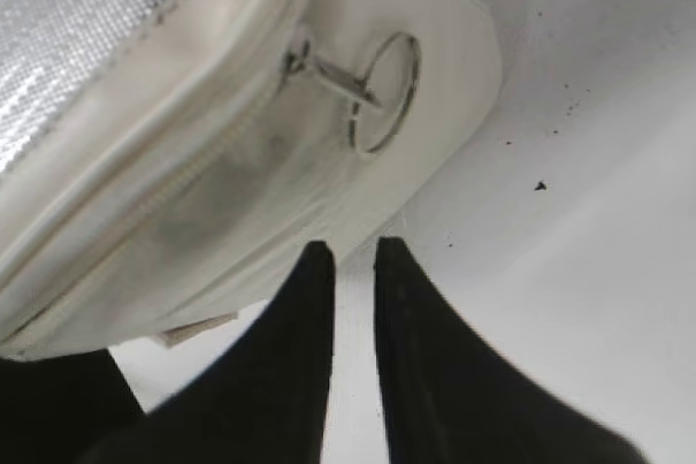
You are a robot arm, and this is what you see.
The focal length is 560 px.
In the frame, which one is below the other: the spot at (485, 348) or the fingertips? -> The spot at (485, 348)
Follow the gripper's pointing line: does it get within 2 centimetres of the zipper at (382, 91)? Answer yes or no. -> No
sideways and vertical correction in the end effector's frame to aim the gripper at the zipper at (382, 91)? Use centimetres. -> 0.7 to the right and 3.7 up
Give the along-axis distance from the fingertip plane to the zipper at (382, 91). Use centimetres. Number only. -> 2.1
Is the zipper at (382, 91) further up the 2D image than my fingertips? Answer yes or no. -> Yes
